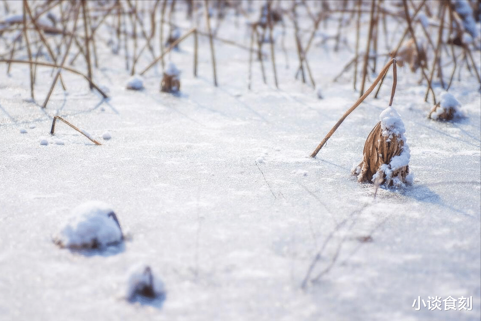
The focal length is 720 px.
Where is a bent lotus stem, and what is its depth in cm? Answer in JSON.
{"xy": [361, 100], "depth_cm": 177.7}
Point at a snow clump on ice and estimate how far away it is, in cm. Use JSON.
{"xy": [91, 228], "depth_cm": 147.4}
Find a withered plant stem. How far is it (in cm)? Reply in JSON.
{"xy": [63, 59], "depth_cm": 246.5}
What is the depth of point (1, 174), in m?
1.779
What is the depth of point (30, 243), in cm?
148.1
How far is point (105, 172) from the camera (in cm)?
180.5
